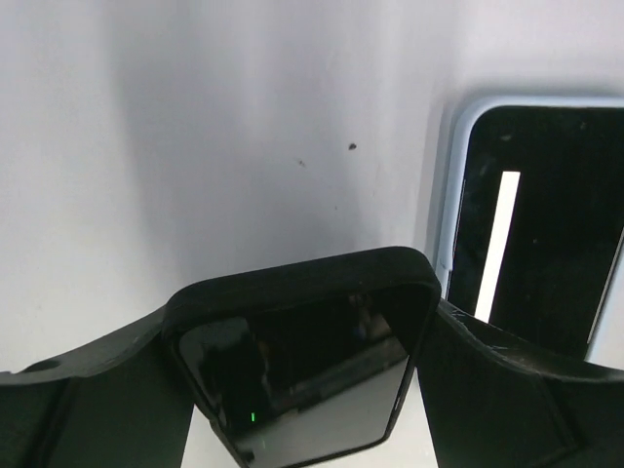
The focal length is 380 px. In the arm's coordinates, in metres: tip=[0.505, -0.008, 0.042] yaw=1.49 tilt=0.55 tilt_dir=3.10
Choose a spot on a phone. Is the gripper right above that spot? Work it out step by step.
Phone: at (556, 214)
Where the gripper would land: (310, 282)
Offset right in the image ≈ 0.097 m
Offset up in the image ≈ 0.024 m
Image right, in the arm's axes = (cos(yaw), sin(yaw)) = (cos(1.49), sin(1.49)) = (0.081, 0.997)
Image up, in the arm's axes = (-sin(yaw), cos(yaw)) = (-0.997, 0.081)
Move = offset right × image right + offset up × image up = 0.097 × (0.081, 0.997) + 0.024 × (-0.997, 0.081) = (-0.016, 0.099) m
New position = tip + move = (0.505, -0.008) + (-0.016, 0.099) = (0.489, 0.091) m
Length of the move = √((-0.016)² + 0.099²) = 0.100 m
Lined up (within 0.02 m)? 0.100 ≥ 0.02, so no
